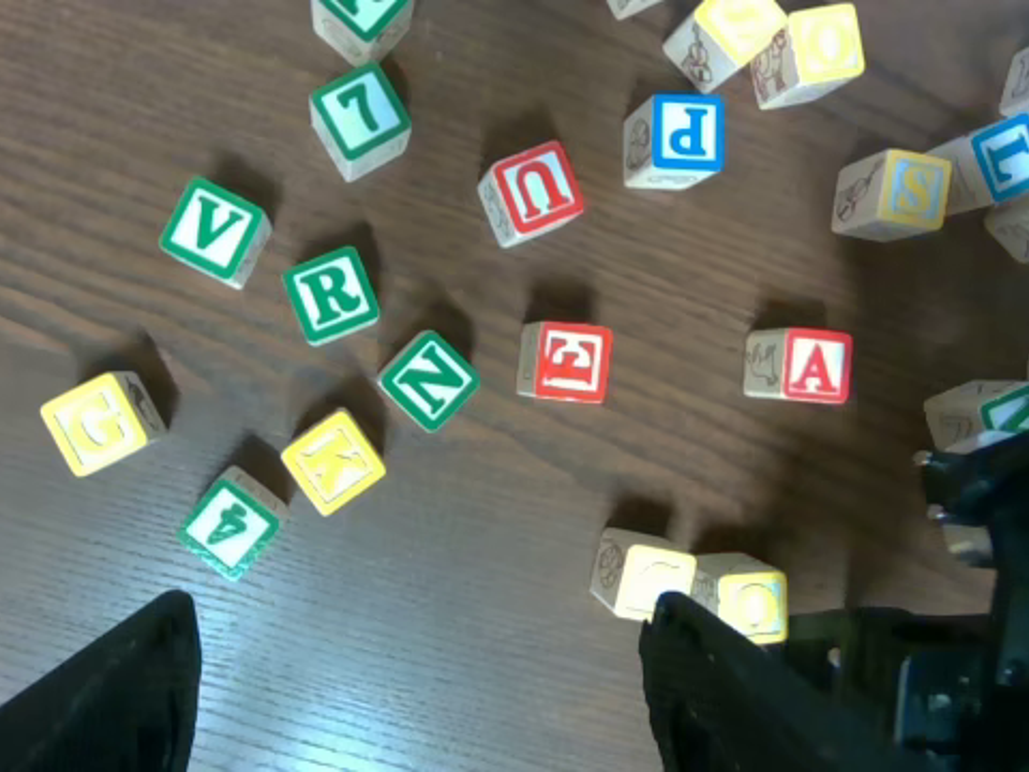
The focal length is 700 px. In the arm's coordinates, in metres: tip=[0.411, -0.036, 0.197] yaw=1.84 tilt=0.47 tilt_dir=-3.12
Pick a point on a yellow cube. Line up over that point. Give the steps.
Yellow cube: at (333, 462)
Spot straight below the gripper: (356, 474)
Error right in the picture ≈ -0.009 m
Error up in the picture ≈ 0.006 m
Picture right, in the arm's axes = (cos(yaw), sin(yaw)) = (cos(1.84), sin(1.84)) = (-0.266, 0.964)
Picture up, in the arm's axes = (-sin(yaw), cos(yaw)) = (-0.964, -0.266)
Move = error right * picture right + error up * picture up = -0.009 * (-0.266, 0.964) + 0.006 * (-0.964, -0.266) = (-0.003, -0.010) m
Goal = tip + move = (0.411, -0.036) + (-0.003, -0.010) = (0.408, -0.046) m
Length of the move = sqrt((-0.003)^2 + (-0.010)^2) = 0.010 m
Lined up already (within 0.02 m)? 0.010 < 0.02, so yes
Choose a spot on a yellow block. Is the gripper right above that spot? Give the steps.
Yellow block: at (813, 31)
Spot straight below the gripper: (356, 474)
Error right in the picture ≈ 0.184 m
Error up in the picture ≈ 0.182 m
Picture right, in the arm's axes = (cos(yaw), sin(yaw)) = (cos(1.84), sin(1.84)) = (-0.266, 0.964)
Picture up, in the arm's axes = (-sin(yaw), cos(yaw)) = (-0.964, -0.266)
Move = error right * picture right + error up * picture up = 0.184 * (-0.266, 0.964) + 0.182 * (-0.964, -0.266) = (-0.224, 0.129) m
Goal = tip + move = (0.411, -0.036) + (-0.224, 0.129) = (0.187, 0.093) m
Length of the move = sqrt((-0.224)^2 + 0.129^2) = 0.258 m
Lined up (within 0.02 m)? 0.258 >= 0.02, so no
